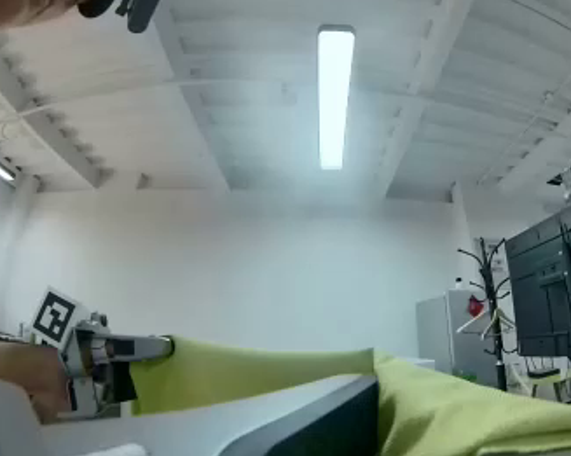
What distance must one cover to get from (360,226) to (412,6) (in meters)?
2.006

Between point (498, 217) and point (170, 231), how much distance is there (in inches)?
143.85

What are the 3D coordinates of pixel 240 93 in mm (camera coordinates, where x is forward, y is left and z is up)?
(2058, 397, 1039)

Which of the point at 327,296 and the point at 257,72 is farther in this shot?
the point at 327,296

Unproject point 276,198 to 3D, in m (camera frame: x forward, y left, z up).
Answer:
(2.933, 0.098, 0.319)

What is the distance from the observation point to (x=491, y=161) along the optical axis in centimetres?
217.0

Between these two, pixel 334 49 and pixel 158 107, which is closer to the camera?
pixel 334 49

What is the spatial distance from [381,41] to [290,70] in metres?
0.661

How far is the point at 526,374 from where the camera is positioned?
1.394 metres

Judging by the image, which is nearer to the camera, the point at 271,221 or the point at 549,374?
the point at 549,374

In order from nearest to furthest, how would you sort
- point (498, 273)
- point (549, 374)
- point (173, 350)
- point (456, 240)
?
1. point (173, 350)
2. point (549, 374)
3. point (498, 273)
4. point (456, 240)

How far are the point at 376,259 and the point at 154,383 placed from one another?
2452 mm

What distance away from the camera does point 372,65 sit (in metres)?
1.624

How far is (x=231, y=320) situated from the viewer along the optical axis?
2.474m

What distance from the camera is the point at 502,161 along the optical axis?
6.952ft

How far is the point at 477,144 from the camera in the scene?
2.015 meters

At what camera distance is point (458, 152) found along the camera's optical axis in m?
2.193

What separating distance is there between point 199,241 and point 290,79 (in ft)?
5.840

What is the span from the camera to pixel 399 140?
6.644ft

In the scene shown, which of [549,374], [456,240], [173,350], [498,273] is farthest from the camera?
[456,240]

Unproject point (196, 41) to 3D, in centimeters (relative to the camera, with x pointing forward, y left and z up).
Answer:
(167.1, 67.3, 123.3)

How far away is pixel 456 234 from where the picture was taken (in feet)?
8.252

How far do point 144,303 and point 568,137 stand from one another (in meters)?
4.319
